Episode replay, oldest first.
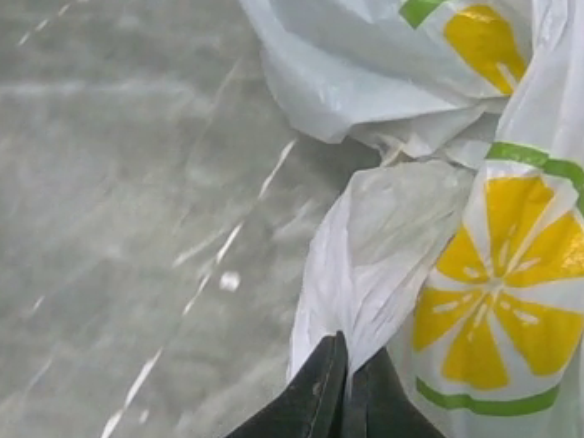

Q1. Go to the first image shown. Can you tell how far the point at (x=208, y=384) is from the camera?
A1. Somewhere near 284 millimeters.

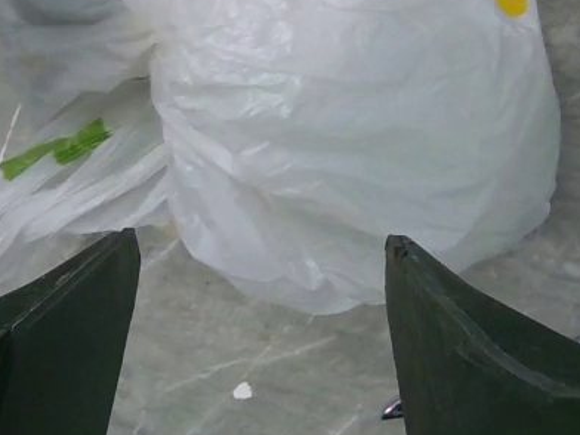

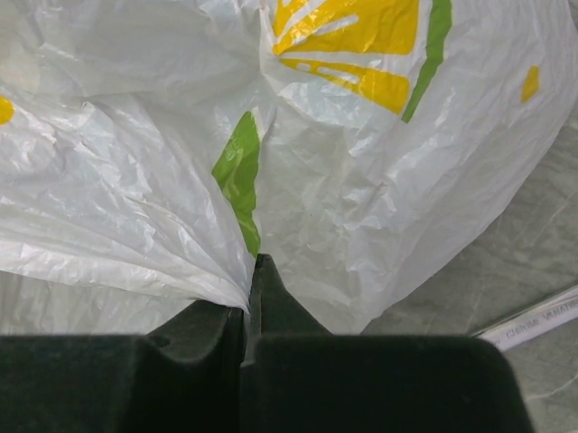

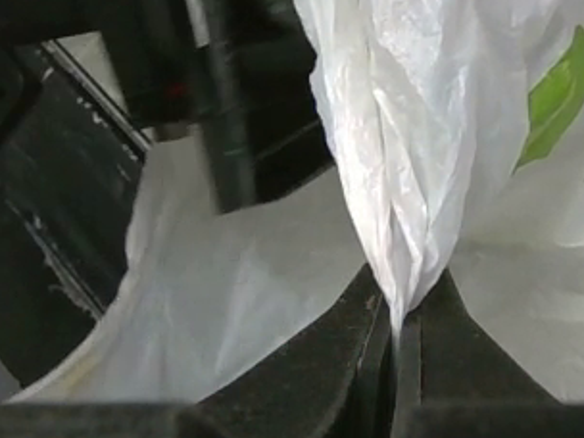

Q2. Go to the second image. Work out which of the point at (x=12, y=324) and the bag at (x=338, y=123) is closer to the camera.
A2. The point at (x=12, y=324) is closer to the camera.

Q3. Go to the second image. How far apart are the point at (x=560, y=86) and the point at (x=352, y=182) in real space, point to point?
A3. Straight line: 165 millimeters.

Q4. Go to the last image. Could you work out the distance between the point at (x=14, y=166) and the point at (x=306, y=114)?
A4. Somewhere around 260 millimeters.

